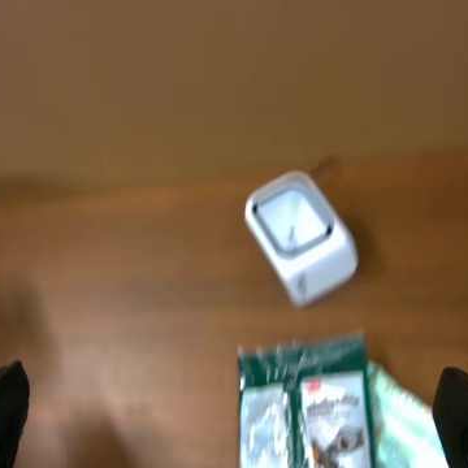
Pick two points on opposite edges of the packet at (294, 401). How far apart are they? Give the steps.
True span: about 13.1 cm
Endpoints: (241, 401), (368, 401)
Span in pixels = 368 - 241 = 127 px
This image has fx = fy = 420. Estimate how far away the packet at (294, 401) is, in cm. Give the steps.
Depth = focal length * true span / span in pixels = 420 * 13.1 / 127 = 43.3 cm
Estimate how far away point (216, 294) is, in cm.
54.6
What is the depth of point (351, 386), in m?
0.393
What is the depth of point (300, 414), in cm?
40.0
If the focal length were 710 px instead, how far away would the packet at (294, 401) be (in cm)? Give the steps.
Depth = focal length * true span / span in pixels = 710 * 13.1 / 127 = 73.2 cm
